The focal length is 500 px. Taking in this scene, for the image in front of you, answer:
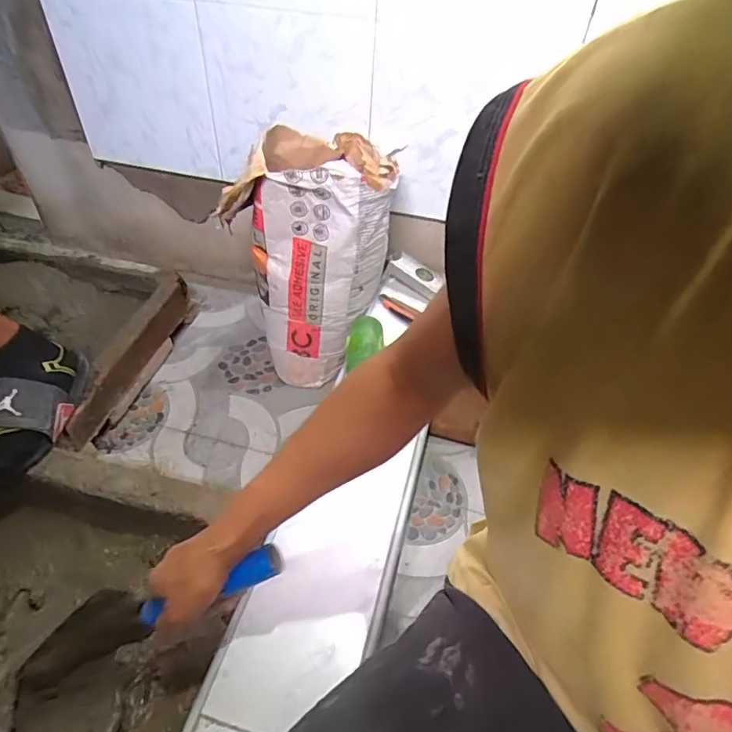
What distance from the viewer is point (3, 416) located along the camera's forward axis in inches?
26.47

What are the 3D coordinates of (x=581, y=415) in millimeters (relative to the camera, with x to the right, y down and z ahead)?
(89, 21, 209)

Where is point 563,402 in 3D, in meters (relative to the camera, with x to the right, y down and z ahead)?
(0.084, 0.015, 0.214)

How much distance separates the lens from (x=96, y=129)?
0.981m

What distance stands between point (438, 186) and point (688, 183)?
797 millimetres

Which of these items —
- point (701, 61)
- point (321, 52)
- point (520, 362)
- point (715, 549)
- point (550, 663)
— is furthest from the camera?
point (321, 52)

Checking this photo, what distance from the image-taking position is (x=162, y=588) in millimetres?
478

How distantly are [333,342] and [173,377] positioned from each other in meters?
0.331

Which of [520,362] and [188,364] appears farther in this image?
[188,364]

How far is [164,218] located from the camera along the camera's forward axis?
1.073 meters

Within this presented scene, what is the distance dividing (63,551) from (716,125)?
804 millimetres

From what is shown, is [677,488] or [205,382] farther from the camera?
[205,382]

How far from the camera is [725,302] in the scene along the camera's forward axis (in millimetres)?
156

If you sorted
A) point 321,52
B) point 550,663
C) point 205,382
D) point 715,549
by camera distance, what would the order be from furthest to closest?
point 205,382 > point 321,52 > point 550,663 > point 715,549

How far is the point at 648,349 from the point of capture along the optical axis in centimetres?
17.5

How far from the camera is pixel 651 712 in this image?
10.54 inches

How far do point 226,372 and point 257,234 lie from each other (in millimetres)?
311

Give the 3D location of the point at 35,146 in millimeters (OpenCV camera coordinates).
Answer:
(-669, -445, 1000)

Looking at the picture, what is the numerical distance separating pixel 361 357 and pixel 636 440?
572mm

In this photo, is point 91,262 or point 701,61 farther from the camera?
point 91,262

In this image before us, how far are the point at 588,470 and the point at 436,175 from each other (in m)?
0.779

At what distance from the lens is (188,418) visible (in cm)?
91.1

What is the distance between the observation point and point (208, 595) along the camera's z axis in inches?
17.94
